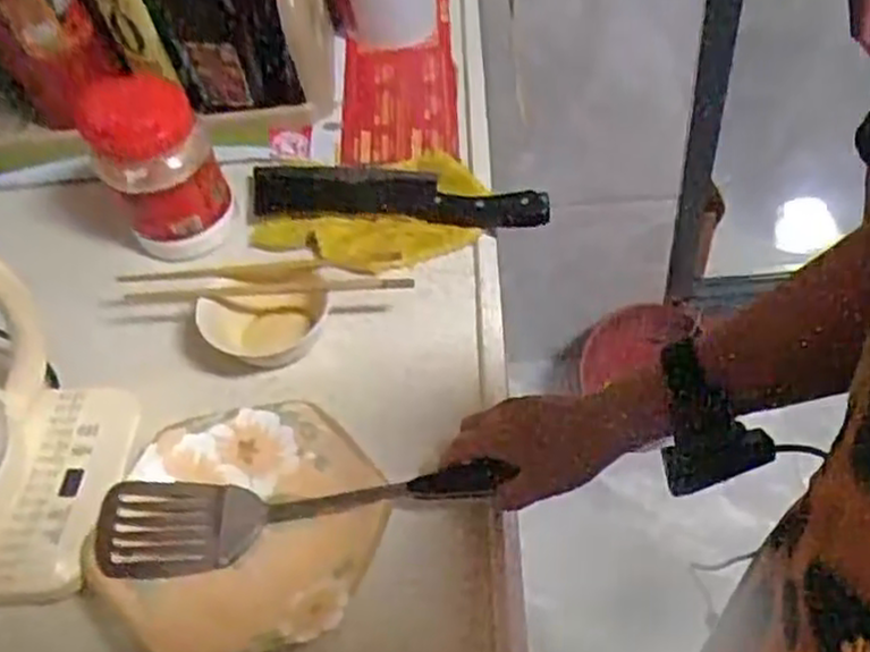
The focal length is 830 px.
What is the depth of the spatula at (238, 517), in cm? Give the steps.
Edge pixels: (102, 503), (514, 479)
Actual span ≈ 29.5 cm
Span in pixels = √((514 - 102)² + (503 - 479)²) = 413 px
Depth = focal length · actual span / span in pixels = 830 · 29.5 / 413 = 59.3 cm
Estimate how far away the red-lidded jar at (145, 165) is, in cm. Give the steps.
Edge pixels: (112, 75), (198, 257)
Actual span ≈ 17.6 cm
Span in pixels = √((198 - 112)² + (257 - 75)²) = 201 px
Depth = focal length · actual span / span in pixels = 830 · 17.6 / 201 = 72.7 cm
